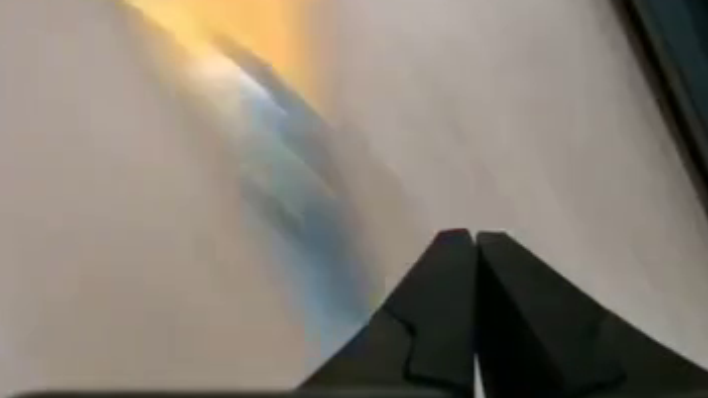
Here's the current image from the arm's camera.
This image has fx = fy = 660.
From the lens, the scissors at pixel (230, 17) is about 13 centimetres away.
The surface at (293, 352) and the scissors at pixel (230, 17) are 7 centimetres apart.
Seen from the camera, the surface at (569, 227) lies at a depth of 13 centimetres.
